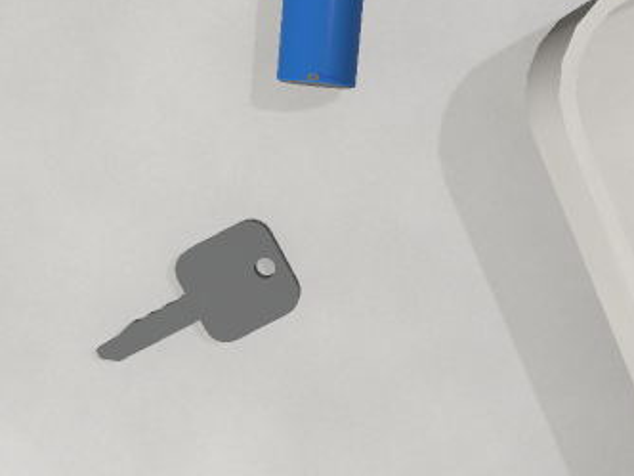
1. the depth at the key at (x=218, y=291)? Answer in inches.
6
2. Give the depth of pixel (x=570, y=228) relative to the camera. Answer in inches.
6
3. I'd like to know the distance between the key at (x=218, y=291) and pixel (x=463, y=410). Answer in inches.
2
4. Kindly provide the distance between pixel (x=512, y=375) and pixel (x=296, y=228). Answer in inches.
2
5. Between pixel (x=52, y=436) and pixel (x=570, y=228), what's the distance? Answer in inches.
4
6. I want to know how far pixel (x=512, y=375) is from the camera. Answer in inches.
6
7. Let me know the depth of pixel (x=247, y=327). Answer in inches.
6
